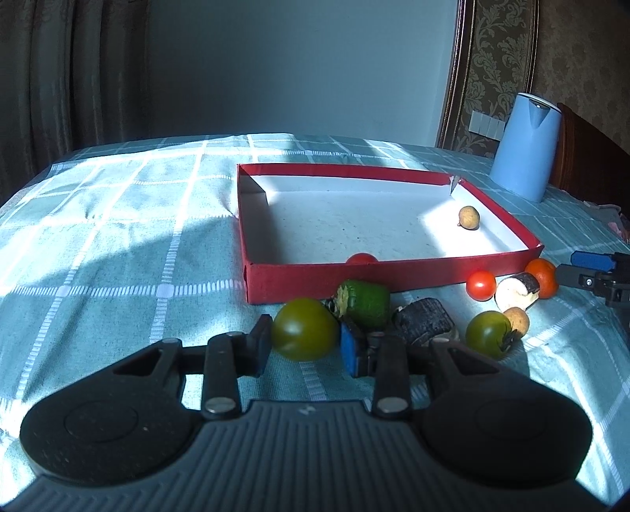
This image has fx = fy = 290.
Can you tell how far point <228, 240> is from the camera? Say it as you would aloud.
Twenty-five centimetres
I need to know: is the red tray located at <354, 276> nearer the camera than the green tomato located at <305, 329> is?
No
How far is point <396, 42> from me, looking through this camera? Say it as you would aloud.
Eighty-nine centimetres
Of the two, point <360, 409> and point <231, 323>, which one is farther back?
Point <231, 323>
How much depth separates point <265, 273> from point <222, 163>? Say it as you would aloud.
Twenty-four centimetres
